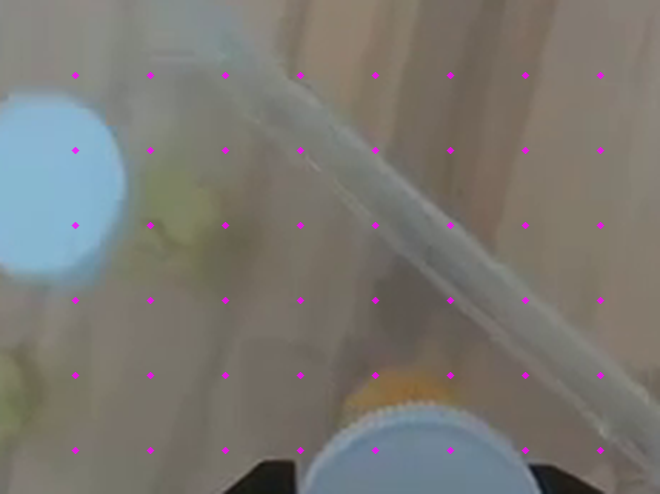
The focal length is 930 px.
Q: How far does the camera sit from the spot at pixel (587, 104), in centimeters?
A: 18.7 centimetres
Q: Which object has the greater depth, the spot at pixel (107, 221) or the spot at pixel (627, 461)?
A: The spot at pixel (627, 461)
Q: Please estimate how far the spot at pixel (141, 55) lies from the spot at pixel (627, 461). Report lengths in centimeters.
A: 13.1 centimetres
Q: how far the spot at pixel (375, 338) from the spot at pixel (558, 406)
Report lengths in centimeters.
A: 4.0 centimetres
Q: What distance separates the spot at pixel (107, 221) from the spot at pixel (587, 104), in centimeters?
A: 10.2 centimetres
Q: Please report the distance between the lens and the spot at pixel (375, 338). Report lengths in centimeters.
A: 19.1 centimetres
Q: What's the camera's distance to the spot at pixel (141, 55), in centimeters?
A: 20.0 centimetres
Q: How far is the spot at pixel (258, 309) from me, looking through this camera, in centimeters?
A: 19.5 centimetres
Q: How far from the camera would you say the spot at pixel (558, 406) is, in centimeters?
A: 18.5 centimetres
